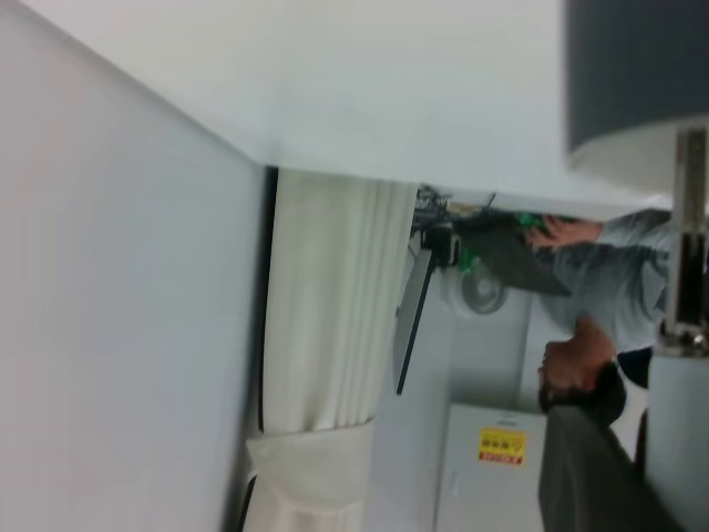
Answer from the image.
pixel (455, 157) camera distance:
59.2 cm.
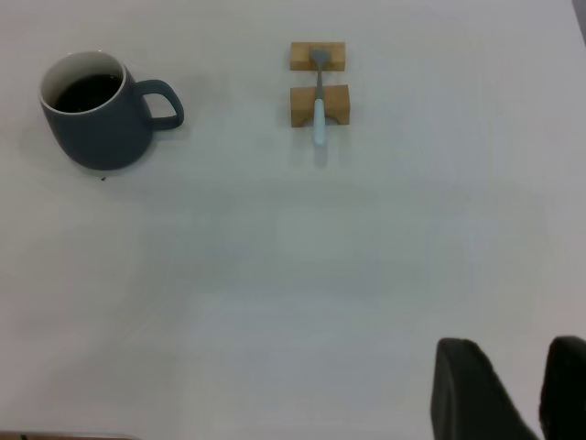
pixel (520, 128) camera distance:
58.0 cm.
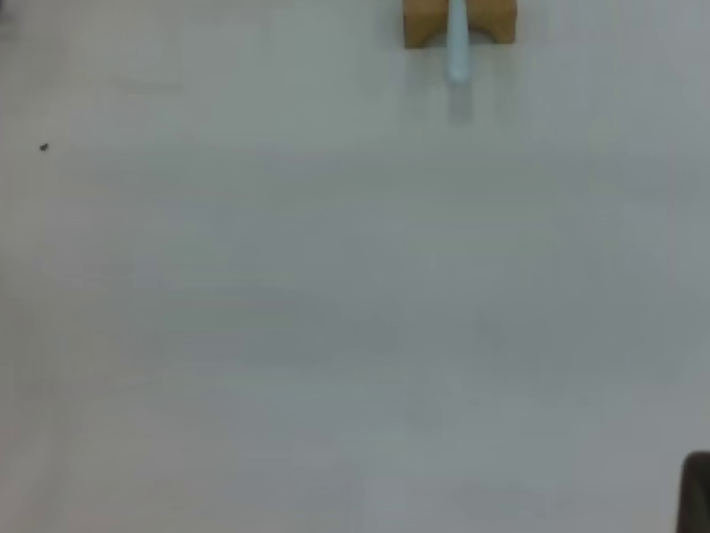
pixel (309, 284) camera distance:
52.2 cm.
